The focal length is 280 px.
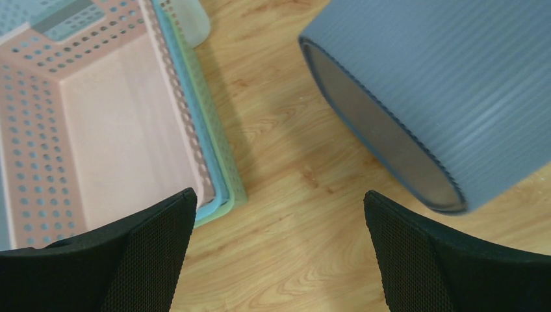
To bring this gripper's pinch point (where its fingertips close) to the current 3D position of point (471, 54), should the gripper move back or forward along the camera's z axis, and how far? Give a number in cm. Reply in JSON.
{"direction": "forward", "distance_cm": 2.0}

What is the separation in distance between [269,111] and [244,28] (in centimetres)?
15.2

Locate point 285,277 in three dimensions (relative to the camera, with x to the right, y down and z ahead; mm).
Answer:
(7, 154, 363)

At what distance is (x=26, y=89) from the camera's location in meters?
0.357

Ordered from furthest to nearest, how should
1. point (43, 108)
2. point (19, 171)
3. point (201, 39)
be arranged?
point (201, 39) > point (43, 108) > point (19, 171)

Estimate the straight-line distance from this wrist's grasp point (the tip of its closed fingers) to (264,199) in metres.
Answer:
0.244

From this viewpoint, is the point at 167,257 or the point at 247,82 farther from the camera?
the point at 247,82

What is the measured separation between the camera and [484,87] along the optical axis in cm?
16.5

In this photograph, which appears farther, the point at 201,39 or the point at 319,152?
the point at 201,39

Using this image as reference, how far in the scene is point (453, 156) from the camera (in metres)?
0.174

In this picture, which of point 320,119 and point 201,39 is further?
point 201,39

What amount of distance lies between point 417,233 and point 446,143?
10.6cm

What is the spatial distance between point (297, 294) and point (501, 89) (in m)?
0.308

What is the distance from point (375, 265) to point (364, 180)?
106 mm

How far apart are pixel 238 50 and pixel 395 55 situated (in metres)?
0.313

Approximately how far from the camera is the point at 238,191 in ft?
1.159

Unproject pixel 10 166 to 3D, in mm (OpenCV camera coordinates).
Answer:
(-291, 8, 299)

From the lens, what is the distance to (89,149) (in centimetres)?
37.9

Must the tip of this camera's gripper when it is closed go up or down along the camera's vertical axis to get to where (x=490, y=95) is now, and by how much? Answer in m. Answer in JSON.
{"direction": "up", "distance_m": 0.056}

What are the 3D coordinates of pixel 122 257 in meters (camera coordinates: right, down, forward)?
(-0.046, 0.028, 0.080)

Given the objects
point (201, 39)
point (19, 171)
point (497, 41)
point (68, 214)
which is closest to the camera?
point (497, 41)

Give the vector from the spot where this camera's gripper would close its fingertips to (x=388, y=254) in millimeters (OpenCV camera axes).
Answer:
(45, 21, -34)

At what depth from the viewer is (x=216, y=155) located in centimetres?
32.2

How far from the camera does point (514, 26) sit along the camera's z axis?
0.532ft

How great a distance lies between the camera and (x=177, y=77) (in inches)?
12.27

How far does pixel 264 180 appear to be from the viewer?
1.294 feet

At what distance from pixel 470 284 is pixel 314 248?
0.310 meters
